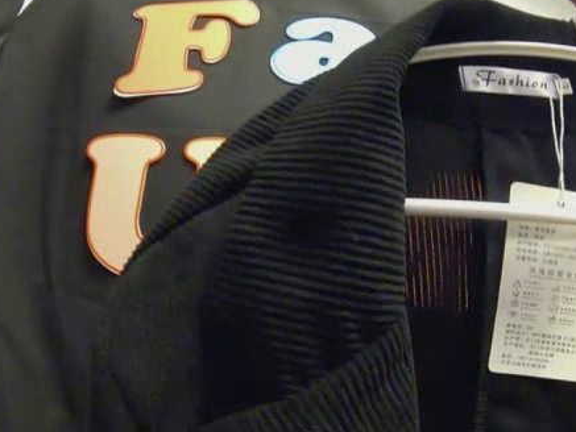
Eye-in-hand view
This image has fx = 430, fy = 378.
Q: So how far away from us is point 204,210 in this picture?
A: about 6.9 in
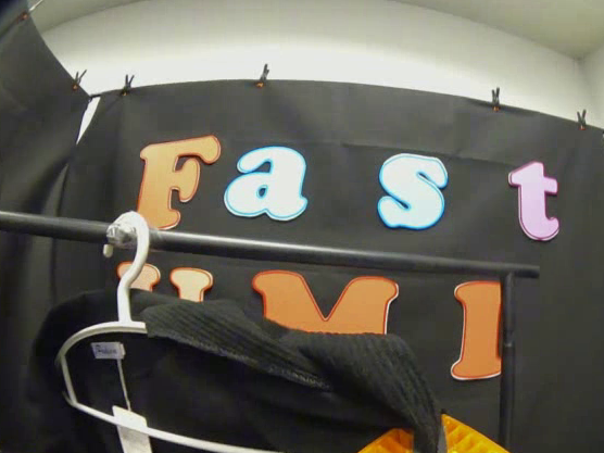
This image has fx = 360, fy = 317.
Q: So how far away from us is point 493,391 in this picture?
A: about 31.3 in
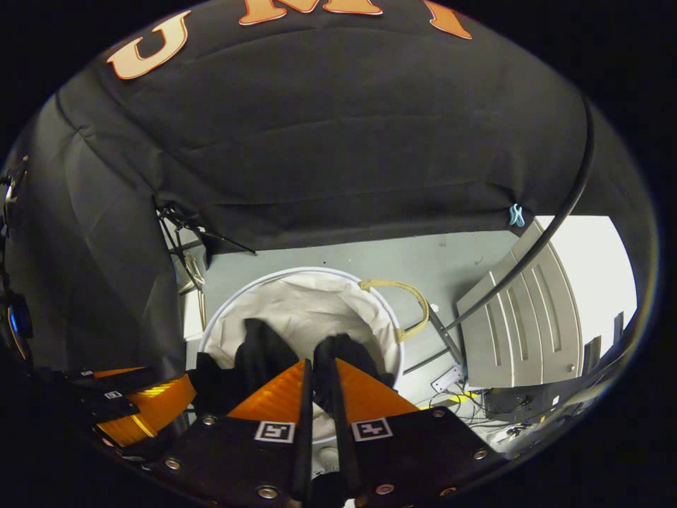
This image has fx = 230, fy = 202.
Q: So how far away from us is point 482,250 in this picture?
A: about 42.9 in
